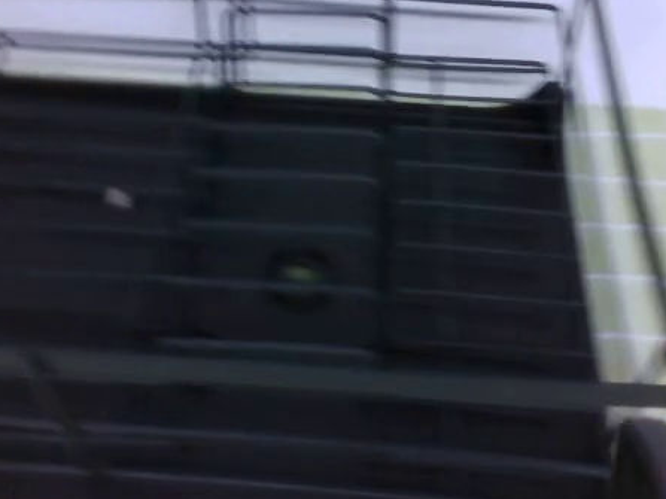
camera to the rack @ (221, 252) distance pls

48.2 centimetres.

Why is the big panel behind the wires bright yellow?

It isn't yellow; it's black or very dark.

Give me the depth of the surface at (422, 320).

45.8 centimetres.

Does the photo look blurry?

Yes, it's quite blurry.

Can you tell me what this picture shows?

It's a blurry view of a dark wire rack or basket with a black panel behind it, and a pale wall with a tiled-looking part on the right.

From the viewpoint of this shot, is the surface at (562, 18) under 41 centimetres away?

No.

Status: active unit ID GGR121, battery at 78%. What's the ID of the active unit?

The active unit's ID is GGR121.

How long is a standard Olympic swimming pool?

50 metres.

